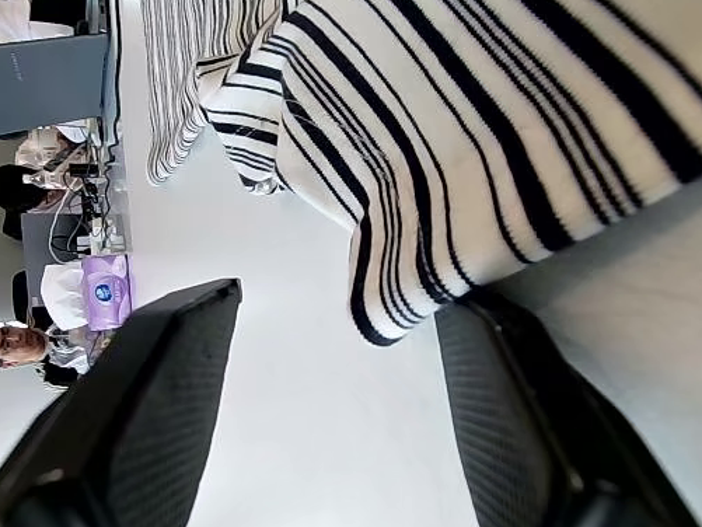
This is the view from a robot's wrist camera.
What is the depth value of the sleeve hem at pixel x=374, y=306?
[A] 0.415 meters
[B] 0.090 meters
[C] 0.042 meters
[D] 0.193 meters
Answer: [B] 0.090 meters
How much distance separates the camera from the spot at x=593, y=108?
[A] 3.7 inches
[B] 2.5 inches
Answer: [B] 2.5 inches
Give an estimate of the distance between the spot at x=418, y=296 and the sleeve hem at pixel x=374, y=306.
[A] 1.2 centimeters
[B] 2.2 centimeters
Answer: [A] 1.2 centimeters
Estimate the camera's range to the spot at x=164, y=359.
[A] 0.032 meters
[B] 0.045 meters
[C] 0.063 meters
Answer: [C] 0.063 meters
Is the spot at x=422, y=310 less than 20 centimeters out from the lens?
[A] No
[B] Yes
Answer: [B] Yes
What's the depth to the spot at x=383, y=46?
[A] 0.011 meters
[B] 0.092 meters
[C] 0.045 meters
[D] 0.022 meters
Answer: [B] 0.092 meters
